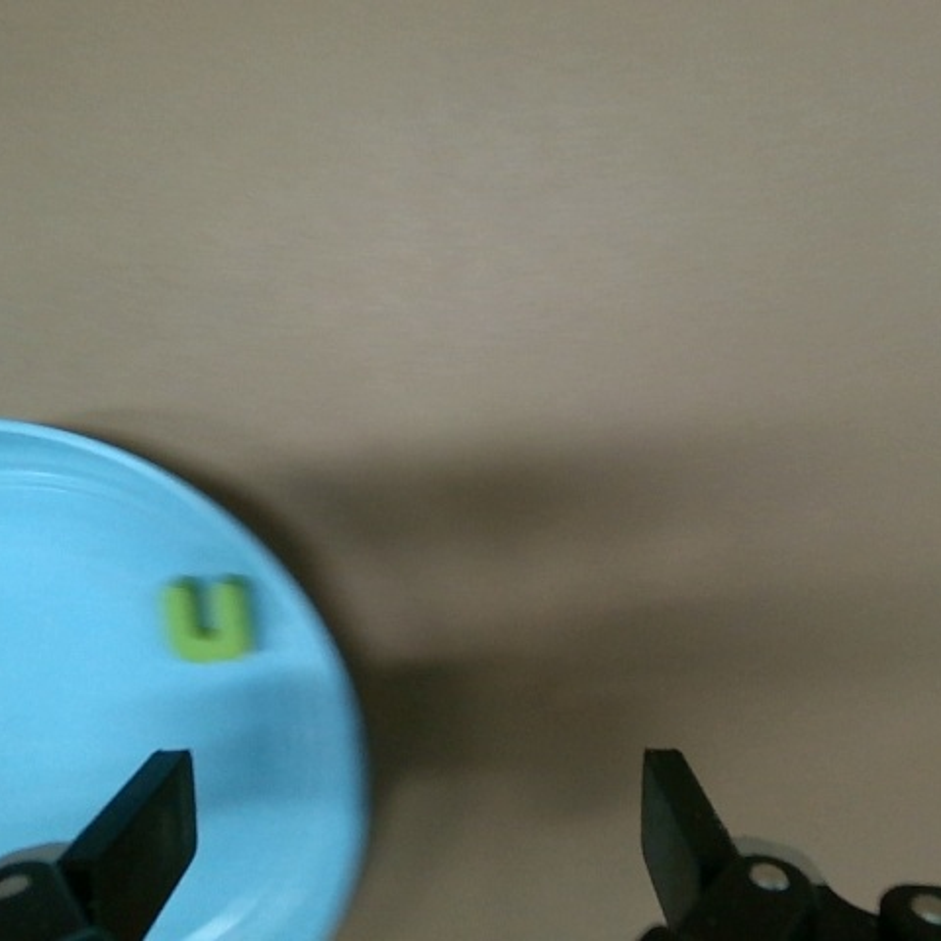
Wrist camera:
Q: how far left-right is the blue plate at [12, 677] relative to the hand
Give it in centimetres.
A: 12 left
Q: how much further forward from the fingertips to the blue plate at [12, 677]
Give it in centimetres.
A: 6
